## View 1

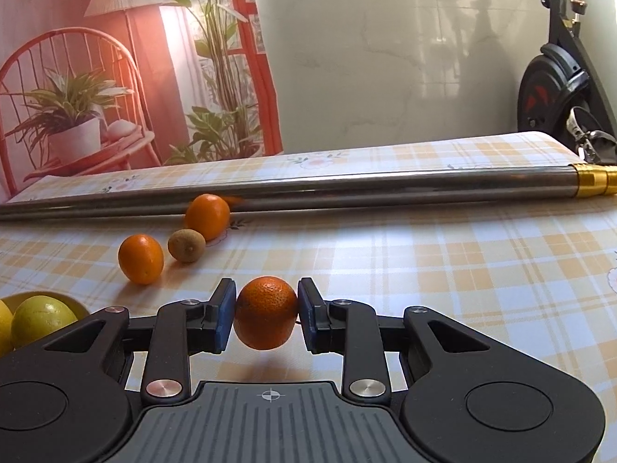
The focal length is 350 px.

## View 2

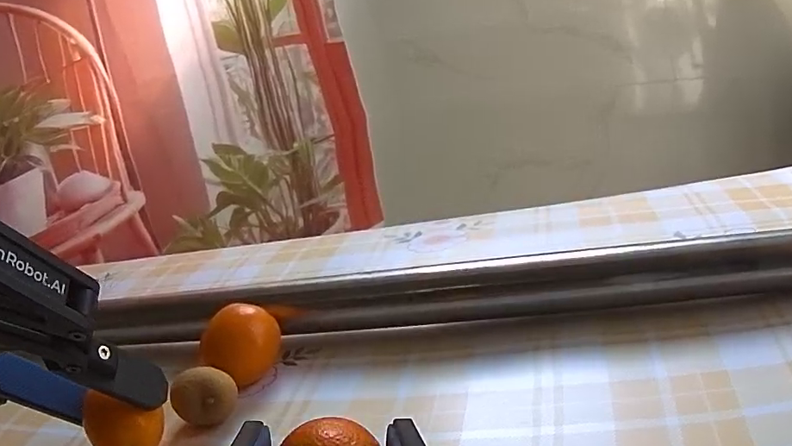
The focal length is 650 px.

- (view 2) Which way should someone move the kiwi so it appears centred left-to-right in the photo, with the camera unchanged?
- right
